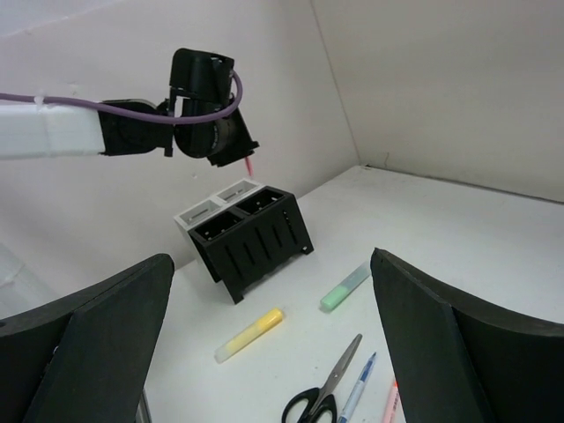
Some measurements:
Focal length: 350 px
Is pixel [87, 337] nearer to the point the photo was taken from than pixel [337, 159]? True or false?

true

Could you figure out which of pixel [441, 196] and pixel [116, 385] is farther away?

pixel [441, 196]

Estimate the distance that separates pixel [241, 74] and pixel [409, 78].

approximately 380 millimetres

